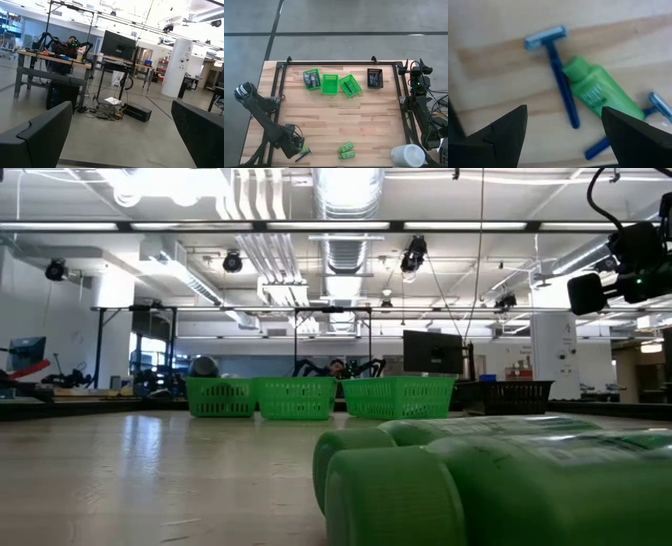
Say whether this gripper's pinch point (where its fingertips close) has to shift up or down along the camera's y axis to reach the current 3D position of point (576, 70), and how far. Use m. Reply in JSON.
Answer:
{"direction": "up", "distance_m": 0.034}

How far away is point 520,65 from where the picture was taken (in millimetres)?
161

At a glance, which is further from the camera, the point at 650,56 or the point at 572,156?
the point at 572,156

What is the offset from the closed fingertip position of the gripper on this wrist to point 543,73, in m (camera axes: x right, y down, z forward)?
(-0.022, -0.032, 0.057)

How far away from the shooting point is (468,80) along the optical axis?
6.47 inches

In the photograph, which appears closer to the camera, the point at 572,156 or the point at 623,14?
the point at 623,14

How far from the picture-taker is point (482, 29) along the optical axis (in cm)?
14.4

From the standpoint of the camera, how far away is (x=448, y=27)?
0.141m

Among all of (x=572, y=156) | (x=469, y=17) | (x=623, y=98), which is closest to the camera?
(x=469, y=17)

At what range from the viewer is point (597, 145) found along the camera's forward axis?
210 millimetres

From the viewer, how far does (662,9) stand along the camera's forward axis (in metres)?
0.148

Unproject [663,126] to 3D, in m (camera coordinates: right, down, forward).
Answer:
(0.138, 0.057, 0.208)

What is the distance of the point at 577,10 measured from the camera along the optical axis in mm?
143

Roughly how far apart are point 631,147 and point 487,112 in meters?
0.165

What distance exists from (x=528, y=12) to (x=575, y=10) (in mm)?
44

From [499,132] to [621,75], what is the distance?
149 millimetres

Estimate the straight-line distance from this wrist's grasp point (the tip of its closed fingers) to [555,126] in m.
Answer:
0.095

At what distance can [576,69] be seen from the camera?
0.149 m

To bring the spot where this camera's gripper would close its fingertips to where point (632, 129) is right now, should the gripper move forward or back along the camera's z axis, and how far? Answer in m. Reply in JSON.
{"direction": "back", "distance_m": 0.035}

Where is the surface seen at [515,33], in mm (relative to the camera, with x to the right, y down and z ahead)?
(-44, -51, 147)

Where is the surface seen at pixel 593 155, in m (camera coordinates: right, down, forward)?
(0.047, 0.100, 0.213)

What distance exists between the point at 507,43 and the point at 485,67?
38mm

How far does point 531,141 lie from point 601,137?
0.097 metres

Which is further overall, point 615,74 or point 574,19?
point 615,74

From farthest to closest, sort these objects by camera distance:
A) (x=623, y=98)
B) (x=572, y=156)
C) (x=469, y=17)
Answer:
(x=572, y=156) > (x=623, y=98) > (x=469, y=17)

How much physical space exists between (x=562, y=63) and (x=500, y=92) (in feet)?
0.260

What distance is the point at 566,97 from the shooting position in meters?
0.174
